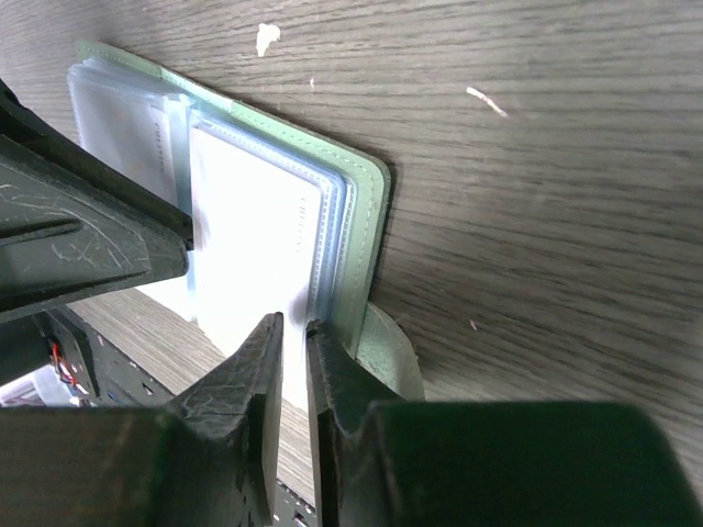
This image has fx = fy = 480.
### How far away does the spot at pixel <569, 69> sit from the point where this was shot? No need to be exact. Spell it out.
eight centimetres

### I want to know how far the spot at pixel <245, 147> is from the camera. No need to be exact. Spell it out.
thirteen centimetres

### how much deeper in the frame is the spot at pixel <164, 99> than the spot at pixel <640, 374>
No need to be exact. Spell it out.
six centimetres

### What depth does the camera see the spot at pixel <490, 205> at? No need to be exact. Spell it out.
ten centimetres

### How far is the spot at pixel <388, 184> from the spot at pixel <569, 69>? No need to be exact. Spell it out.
five centimetres

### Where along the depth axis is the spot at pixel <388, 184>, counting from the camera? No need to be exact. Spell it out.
twelve centimetres

